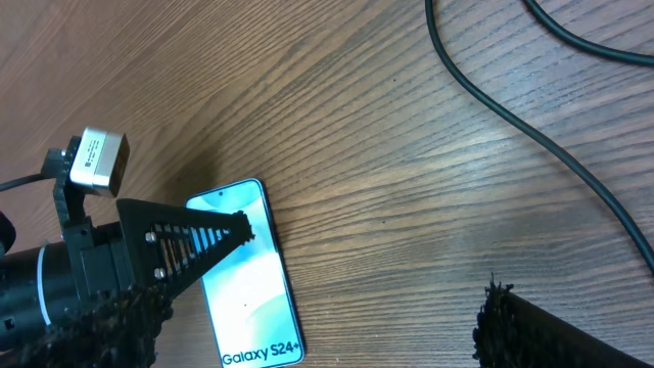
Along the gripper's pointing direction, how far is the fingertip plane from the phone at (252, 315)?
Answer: 14.7 cm ahead.
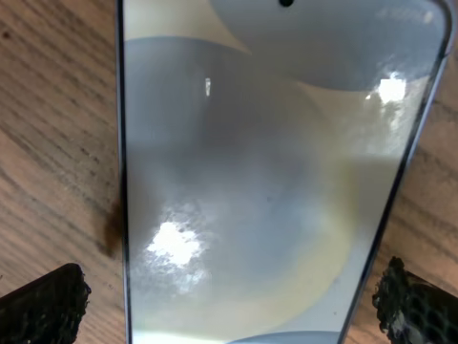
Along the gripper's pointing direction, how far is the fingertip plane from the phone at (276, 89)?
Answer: 0.9 cm ahead.
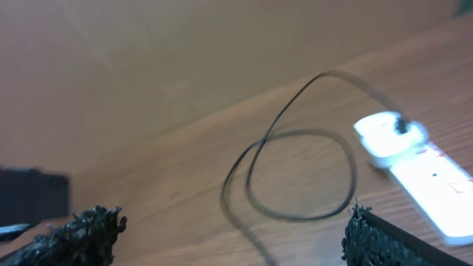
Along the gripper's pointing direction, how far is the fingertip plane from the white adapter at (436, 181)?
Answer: 16.4 cm ahead.
